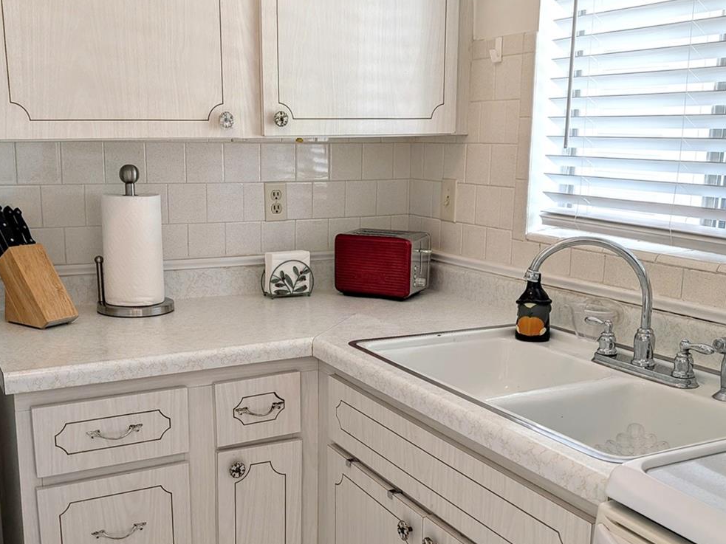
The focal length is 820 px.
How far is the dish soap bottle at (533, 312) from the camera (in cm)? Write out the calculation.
Opposite edges: (535, 275), (533, 342)
Physical span ≈ 15.3 cm
Span in the image = √((535 - 533)² + (342 - 275)²) = 67 px
Depth = focal length × physical span / span in the image = 820 × 15.3 / 67 = 187.3 cm
